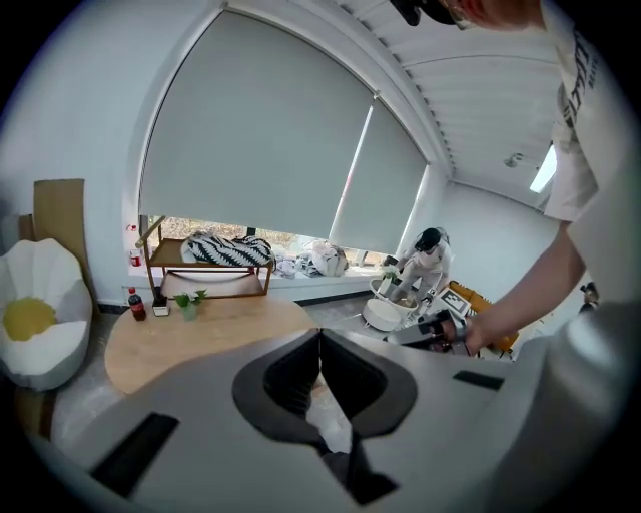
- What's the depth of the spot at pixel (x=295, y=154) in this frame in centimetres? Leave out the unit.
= 111.2
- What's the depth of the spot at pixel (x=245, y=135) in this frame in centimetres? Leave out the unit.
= 85.8
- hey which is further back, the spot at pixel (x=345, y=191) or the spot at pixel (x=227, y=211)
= spot at pixel (x=345, y=191)
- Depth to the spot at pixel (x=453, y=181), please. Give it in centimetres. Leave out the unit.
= 249.2
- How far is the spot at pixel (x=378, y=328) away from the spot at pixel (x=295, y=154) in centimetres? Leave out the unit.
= 184.8
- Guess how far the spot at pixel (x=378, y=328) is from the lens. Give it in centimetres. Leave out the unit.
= 147.1
